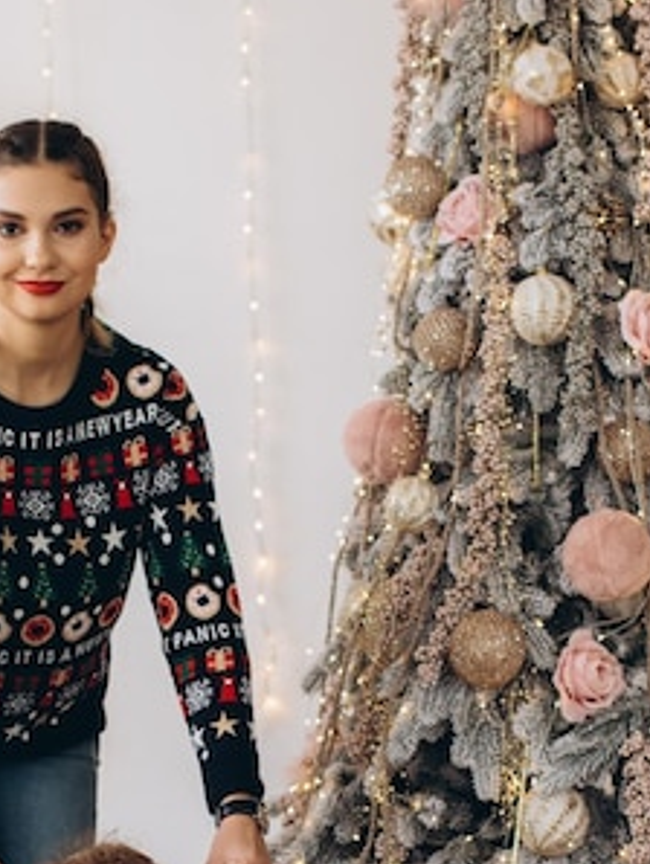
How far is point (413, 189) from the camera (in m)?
2.50
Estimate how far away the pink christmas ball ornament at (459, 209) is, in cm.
243.8
